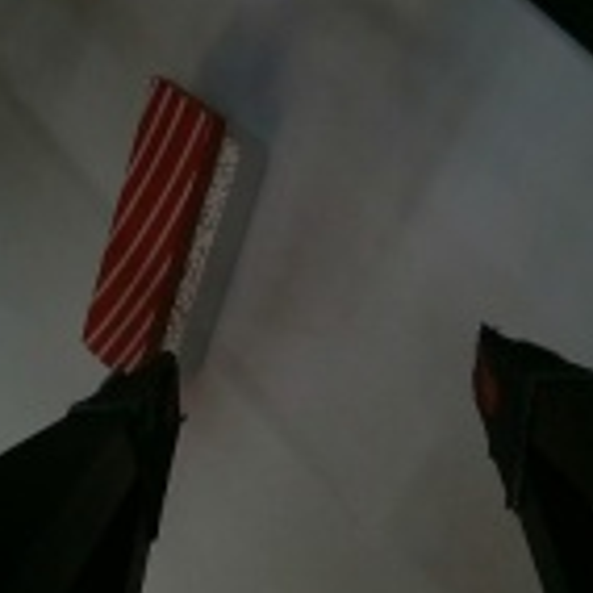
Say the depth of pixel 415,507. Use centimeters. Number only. 21.1
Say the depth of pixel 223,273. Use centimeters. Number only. 23.4
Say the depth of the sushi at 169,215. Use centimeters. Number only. 21.5
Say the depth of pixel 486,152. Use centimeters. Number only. 19.7
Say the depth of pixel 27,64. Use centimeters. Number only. 28.5
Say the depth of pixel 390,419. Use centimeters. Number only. 21.4
